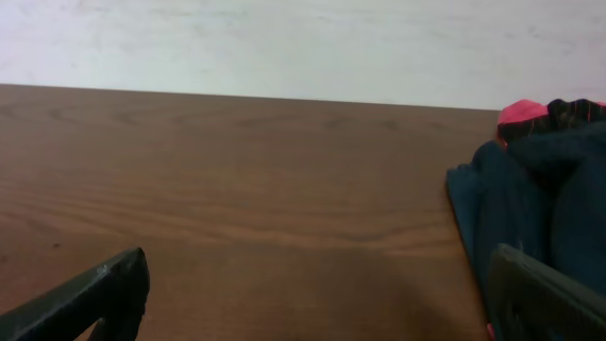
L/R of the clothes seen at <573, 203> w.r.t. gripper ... right
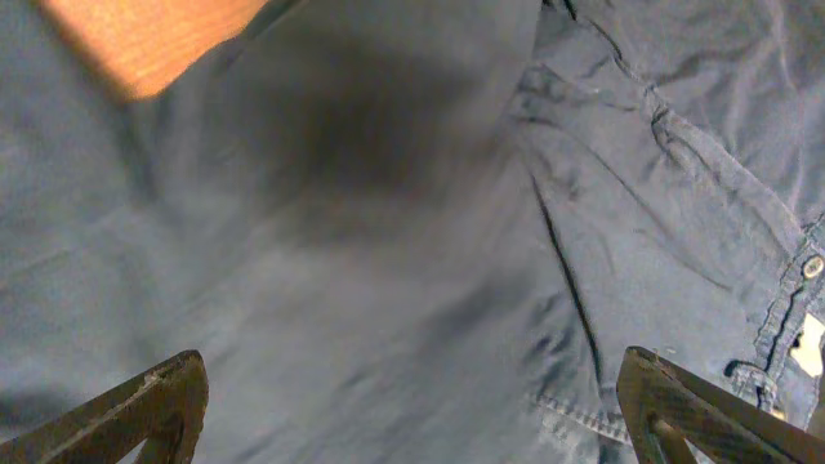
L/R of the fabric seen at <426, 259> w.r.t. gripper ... right
